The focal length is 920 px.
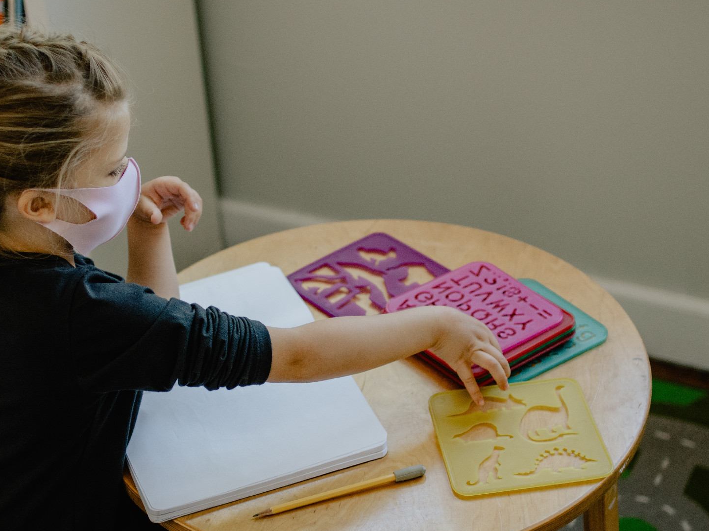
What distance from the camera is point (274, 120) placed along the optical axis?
206 cm

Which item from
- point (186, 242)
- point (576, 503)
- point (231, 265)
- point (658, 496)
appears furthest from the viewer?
point (186, 242)

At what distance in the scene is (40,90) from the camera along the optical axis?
32.2 inches

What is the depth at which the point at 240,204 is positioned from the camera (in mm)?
2210

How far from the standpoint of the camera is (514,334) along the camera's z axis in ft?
3.39

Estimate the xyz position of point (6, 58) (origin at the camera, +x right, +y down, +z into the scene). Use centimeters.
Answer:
(-32, -19, 82)

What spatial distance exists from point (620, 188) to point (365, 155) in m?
0.53

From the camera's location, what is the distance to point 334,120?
200 centimetres

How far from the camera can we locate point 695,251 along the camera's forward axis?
6.01 ft

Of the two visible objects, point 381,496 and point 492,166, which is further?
point 492,166

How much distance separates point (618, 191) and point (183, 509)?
4.02 ft

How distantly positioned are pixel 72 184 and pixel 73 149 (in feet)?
0.13

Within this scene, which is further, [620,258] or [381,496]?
[620,258]

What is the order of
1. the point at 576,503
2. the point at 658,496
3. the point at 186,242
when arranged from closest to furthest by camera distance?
the point at 576,503, the point at 658,496, the point at 186,242

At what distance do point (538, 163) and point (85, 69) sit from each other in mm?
1171

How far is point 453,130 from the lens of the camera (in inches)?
74.5

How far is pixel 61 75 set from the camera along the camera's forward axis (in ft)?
2.75

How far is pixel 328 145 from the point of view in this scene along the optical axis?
2.04m

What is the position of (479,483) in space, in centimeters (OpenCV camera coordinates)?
(12, 21, 91)

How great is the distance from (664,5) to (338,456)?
42.6 inches

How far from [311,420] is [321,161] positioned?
1.17 meters

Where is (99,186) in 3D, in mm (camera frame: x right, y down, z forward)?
(-252, -78, 899)

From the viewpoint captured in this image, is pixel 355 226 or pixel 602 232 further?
pixel 602 232
